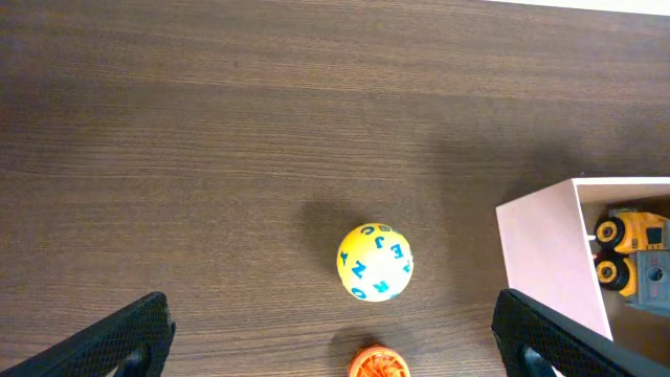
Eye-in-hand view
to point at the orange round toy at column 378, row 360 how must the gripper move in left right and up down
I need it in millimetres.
36 mm to the right / 186 mm down.
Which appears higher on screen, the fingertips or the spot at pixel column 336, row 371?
The fingertips.
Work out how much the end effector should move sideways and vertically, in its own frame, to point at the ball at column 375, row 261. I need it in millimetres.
31 mm to the right / 98 mm down.
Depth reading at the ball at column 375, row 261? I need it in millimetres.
271 mm.
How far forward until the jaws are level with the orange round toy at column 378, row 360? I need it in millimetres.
124 mm.
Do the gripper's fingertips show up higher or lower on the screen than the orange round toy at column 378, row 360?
Higher.
